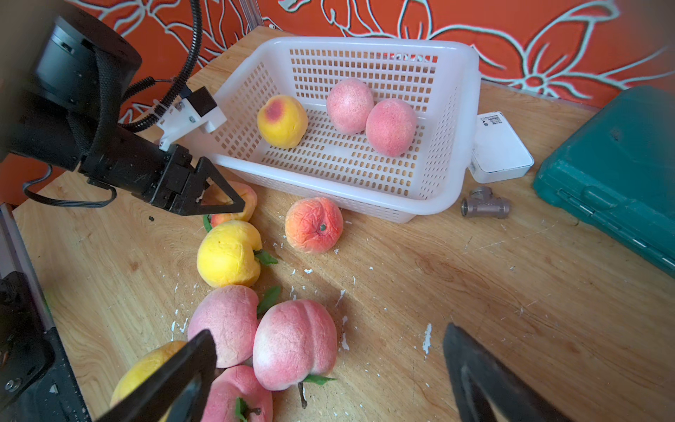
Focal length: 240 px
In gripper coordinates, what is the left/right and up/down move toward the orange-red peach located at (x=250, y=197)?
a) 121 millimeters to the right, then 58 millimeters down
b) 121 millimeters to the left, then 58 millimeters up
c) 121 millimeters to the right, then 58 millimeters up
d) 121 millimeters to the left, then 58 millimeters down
d
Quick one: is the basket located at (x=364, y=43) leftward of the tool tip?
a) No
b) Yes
a
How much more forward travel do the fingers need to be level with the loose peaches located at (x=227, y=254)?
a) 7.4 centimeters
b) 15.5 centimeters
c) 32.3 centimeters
b
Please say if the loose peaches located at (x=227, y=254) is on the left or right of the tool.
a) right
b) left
b
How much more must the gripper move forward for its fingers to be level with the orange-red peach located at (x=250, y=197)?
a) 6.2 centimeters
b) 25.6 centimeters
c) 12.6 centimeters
b
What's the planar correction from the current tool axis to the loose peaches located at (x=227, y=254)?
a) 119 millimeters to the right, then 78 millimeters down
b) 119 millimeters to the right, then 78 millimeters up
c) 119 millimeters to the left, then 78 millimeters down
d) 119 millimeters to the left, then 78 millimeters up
c
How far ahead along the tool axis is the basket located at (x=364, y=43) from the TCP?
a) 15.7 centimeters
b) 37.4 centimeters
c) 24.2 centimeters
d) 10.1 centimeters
b
